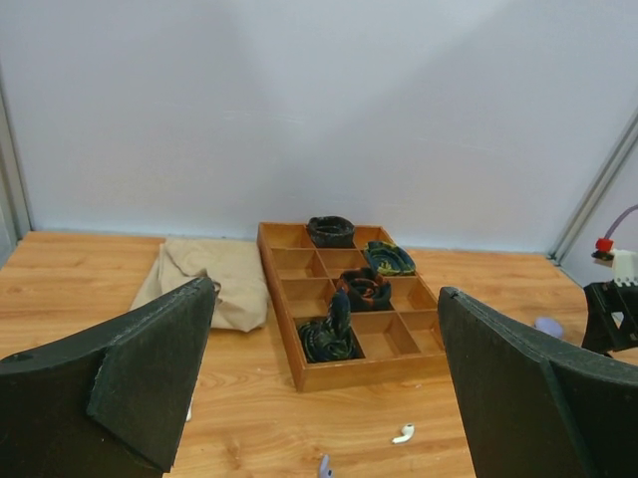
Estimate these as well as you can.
[INFO] lateral correction for the white earbud seen at 409,430: right
[INFO] jaw tips to the white earbud seen at 409,430 forward along the tool axis: 4.8 centimeters
